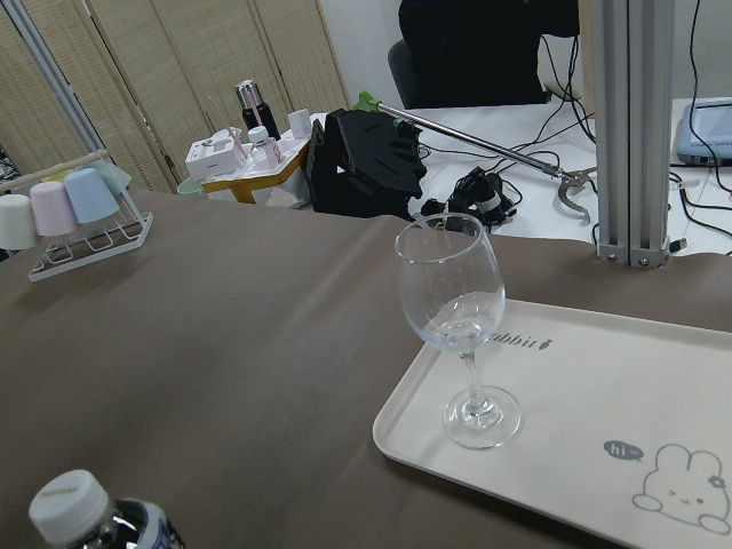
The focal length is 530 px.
the spot at pixel x=293, y=156 observed depth ... 115.6 cm.
camera range to the spot at pixel x=185, y=251 ... 94.3 cm.
distance from camera to the spot at pixel x=687, y=191 ... 84.5 cm.
depth to the spot at pixel x=79, y=18 ... 157.6 cm.
